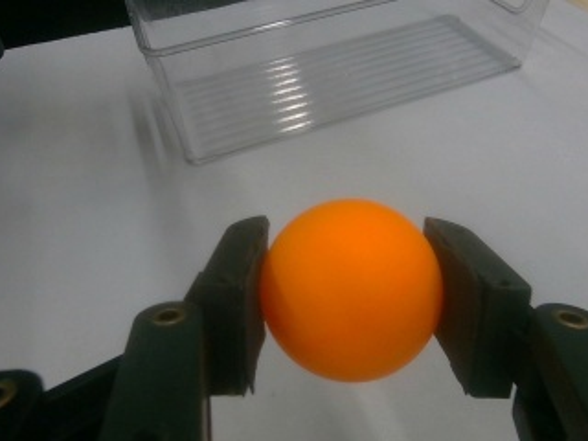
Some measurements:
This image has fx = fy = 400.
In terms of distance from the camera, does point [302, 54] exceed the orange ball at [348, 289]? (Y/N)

Y

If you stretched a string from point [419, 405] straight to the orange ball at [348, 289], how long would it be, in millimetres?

115 mm

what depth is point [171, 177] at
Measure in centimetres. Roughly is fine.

24 cm

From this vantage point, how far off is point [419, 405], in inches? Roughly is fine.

6 in

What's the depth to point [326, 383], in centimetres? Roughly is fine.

16 cm

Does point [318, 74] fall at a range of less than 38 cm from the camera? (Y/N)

Y

